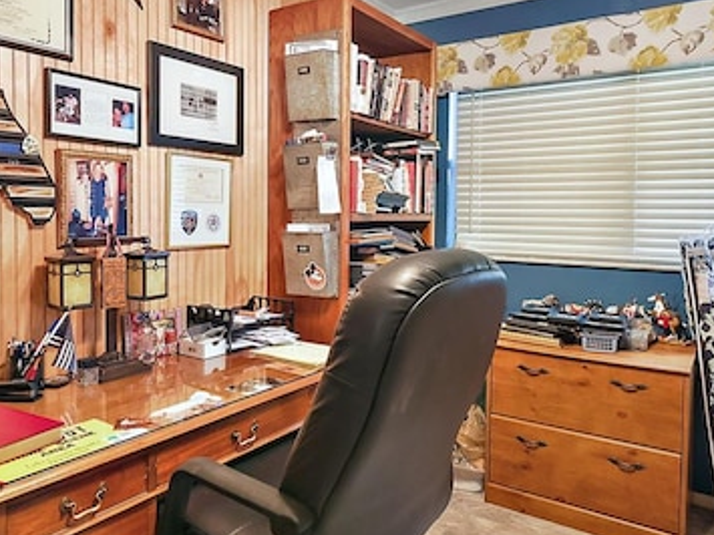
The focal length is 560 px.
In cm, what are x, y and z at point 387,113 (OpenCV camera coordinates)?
(15, -74, 260)

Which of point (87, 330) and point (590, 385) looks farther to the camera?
point (590, 385)

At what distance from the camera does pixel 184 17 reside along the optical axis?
207cm

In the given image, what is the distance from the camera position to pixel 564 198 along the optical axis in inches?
111

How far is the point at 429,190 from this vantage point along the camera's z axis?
2960mm

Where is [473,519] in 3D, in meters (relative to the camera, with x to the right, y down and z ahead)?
(0.51, 1.07, 2.44)

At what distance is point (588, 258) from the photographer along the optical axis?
9.04 feet

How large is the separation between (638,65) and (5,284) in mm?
2630

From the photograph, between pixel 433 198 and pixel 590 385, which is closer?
pixel 590 385

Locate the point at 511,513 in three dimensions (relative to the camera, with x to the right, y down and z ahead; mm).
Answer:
(681, 1065, 2479)

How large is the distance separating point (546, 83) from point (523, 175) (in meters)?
0.49

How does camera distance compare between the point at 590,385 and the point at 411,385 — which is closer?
the point at 411,385

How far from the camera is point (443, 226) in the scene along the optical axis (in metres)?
3.25

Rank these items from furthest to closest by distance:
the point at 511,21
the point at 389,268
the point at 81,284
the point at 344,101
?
the point at 511,21 → the point at 344,101 → the point at 81,284 → the point at 389,268

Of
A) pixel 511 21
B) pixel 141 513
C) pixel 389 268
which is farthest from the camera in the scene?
pixel 511 21

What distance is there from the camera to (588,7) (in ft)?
8.64

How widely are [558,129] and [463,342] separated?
207 cm

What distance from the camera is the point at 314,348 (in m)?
2.16

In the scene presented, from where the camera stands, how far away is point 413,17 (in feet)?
10.5

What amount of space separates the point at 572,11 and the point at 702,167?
997mm

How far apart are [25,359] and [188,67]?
1150 mm

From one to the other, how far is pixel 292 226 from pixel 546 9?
174 cm

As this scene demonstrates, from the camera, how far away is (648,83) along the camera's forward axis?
2.54 metres
